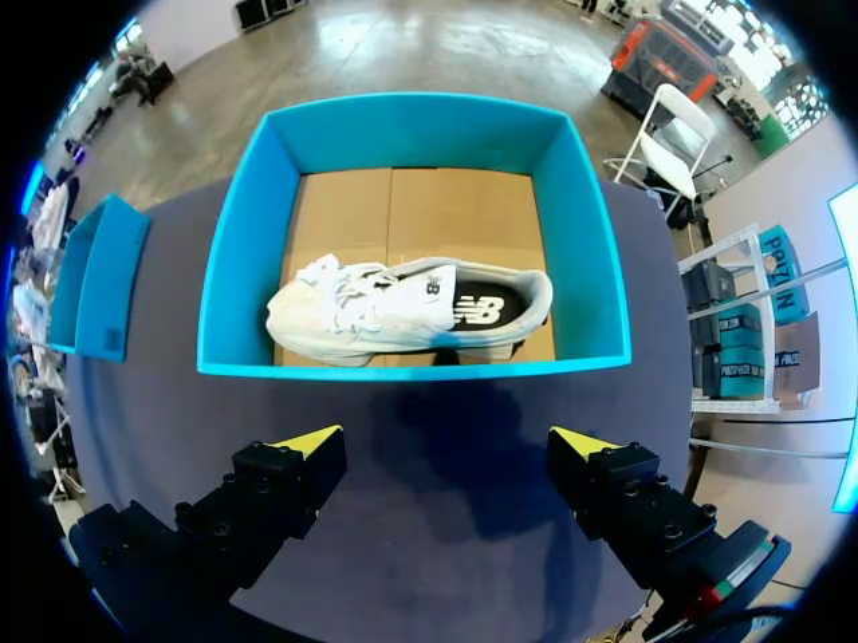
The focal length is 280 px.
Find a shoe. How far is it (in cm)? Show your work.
Location: (338, 315)
Endpoints: (407, 352), (410, 263)
Size in the image = sqrt((410 - 407)**2 + (352 - 263)**2) = 89 px
Physical size ~ 7.6 cm
Depth = focal length * physical size / size in the image = 280 * 7.6 / 89 = 23.9 cm
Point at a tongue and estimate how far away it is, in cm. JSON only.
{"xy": [418, 298], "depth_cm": 21.7}
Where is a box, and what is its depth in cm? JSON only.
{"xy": [382, 130], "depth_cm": 28.1}
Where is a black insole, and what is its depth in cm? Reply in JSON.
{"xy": [484, 307], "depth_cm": 28.7}
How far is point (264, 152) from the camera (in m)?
0.228
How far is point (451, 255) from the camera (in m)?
0.346
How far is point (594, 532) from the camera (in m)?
0.067
